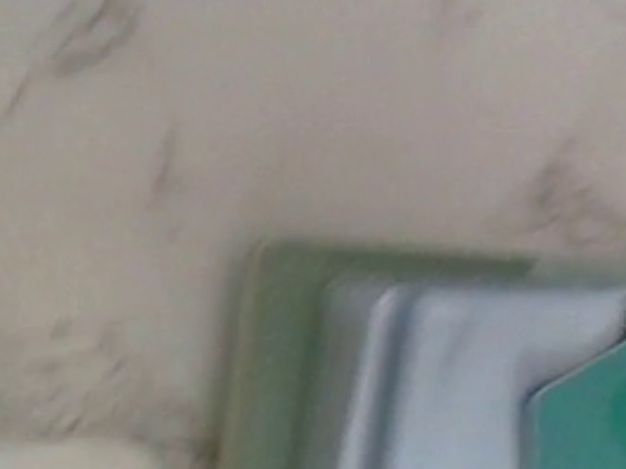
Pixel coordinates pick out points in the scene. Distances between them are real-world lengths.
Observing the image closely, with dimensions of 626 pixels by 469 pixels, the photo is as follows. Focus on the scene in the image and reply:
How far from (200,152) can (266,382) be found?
0.114 ft

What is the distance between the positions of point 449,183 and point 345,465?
49mm

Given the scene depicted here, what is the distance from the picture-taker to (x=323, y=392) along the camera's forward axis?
0.134 m

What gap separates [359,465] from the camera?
0.133 metres

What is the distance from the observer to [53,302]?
120 millimetres

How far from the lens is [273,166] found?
13.4 centimetres

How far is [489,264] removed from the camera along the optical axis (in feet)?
0.522

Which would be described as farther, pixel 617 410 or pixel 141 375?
pixel 617 410

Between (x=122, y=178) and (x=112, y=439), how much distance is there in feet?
0.118

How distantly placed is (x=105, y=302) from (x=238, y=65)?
0.120ft

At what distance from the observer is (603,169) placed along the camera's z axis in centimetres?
17.1

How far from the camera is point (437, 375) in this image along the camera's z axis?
137 mm

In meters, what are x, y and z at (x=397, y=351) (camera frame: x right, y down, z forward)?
(0.012, 0.017, 0.132)

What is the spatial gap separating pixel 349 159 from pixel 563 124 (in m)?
0.045

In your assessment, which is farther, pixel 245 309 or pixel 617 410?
pixel 617 410

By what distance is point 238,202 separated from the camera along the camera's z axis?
132 millimetres

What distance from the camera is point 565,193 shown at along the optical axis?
16.7cm

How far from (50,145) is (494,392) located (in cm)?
7.5

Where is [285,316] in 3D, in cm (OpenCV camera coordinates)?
(-0.4, 1.2, 13.6)

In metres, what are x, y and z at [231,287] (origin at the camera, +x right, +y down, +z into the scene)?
(-0.012, 0.008, 0.133)

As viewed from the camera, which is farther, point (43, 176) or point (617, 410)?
point (617, 410)
